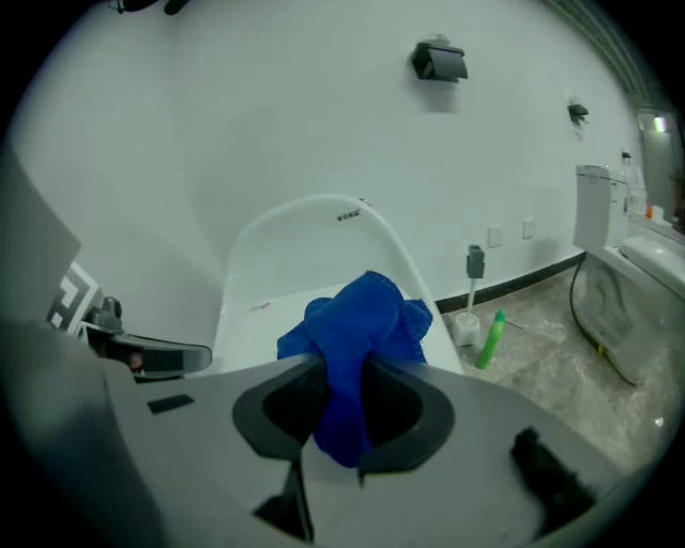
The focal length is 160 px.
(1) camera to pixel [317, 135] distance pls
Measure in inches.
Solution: Approximately 17.7 inches.
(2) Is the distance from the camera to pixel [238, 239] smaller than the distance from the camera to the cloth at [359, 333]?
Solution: nope
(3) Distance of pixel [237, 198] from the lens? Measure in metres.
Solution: 0.545 metres from the camera.
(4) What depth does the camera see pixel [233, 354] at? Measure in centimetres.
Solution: 20.9 centimetres or so.
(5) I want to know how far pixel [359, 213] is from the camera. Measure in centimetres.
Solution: That's 30.8 centimetres.
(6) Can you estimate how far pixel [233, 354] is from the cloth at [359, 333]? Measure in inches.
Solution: Approximately 9.3 inches.
